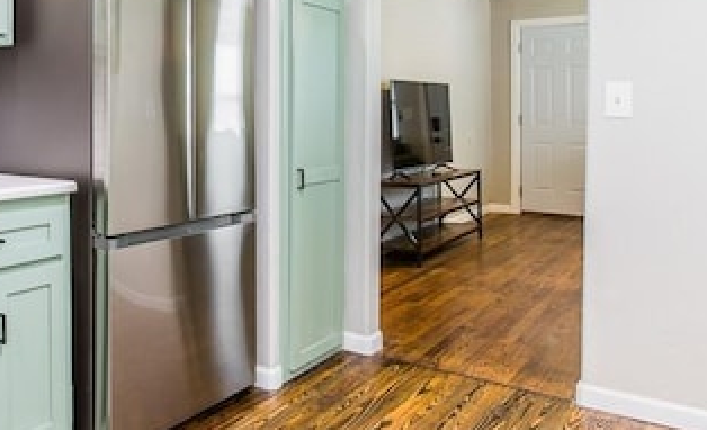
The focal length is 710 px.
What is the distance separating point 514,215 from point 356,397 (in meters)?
5.34

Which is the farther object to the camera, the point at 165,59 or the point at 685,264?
the point at 685,264

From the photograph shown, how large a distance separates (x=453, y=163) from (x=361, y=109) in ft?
12.9

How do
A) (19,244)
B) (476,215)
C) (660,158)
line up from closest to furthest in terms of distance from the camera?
(19,244) → (660,158) → (476,215)

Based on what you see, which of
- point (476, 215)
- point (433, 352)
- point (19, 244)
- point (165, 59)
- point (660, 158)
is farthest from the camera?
point (476, 215)

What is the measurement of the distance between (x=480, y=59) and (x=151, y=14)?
19.9 ft

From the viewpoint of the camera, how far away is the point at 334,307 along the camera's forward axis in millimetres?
3354

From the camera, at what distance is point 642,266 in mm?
2854

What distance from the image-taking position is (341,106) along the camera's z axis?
10.8 feet

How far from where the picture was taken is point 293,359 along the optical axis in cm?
306

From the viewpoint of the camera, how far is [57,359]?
208cm

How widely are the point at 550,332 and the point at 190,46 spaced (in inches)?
96.1

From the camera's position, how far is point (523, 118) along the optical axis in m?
7.96

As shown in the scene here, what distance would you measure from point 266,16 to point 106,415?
160cm

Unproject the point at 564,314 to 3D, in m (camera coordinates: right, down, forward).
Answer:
(1.10, 0.52, 4.24)

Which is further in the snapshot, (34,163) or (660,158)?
(660,158)

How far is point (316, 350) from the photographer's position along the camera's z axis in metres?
3.22

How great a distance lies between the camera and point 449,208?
6.13 m

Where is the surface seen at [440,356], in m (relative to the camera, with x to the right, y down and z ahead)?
(0.37, 0.63, 3.46)

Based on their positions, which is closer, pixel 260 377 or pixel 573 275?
pixel 260 377

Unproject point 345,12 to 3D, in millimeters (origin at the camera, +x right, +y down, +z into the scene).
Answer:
(-43, -940, 3294)

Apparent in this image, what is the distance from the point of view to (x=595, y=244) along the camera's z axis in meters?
2.92

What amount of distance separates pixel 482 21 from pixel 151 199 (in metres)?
6.31
